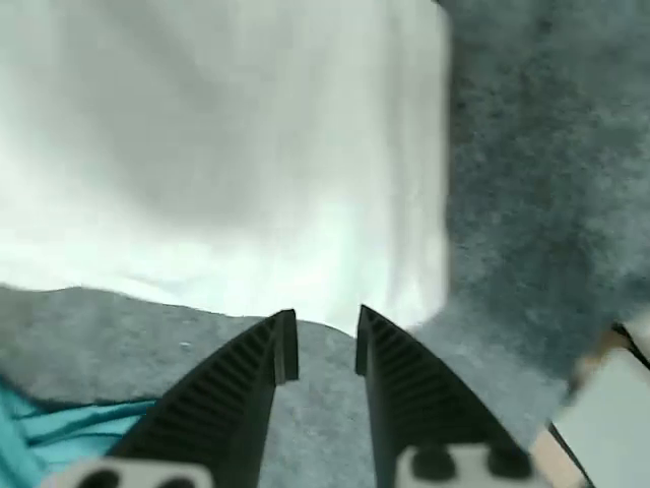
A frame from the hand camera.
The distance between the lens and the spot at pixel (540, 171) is 172 mm.
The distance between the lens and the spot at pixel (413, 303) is 194 mm.
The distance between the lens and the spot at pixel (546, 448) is 208 mm.
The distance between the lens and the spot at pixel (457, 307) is 193 mm.
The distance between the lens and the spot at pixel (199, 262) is 187 mm.
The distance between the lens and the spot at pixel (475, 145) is 168 mm.
